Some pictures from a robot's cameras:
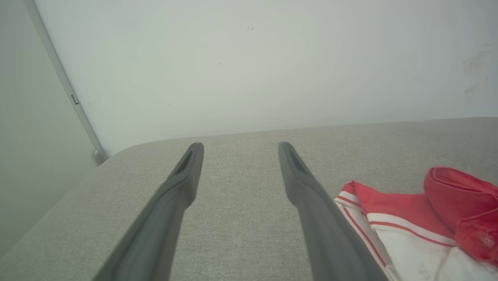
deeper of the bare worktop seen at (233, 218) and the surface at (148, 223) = bare worktop seen at (233, 218)
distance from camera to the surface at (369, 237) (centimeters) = 21.3
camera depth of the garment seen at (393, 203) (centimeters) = 22.6
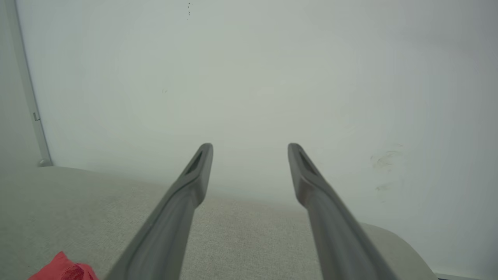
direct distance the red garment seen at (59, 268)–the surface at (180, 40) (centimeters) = 62.0
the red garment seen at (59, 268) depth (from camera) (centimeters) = 25.1
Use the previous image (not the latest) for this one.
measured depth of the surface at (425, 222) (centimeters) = 20.9
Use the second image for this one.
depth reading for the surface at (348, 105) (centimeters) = 56.4
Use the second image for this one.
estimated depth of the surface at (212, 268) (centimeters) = 30.9
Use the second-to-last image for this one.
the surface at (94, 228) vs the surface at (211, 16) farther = surface at (211, 16)
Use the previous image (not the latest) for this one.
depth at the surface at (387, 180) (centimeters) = 28.6
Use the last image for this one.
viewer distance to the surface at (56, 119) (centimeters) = 81.4
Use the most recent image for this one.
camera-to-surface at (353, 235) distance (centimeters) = 6.2
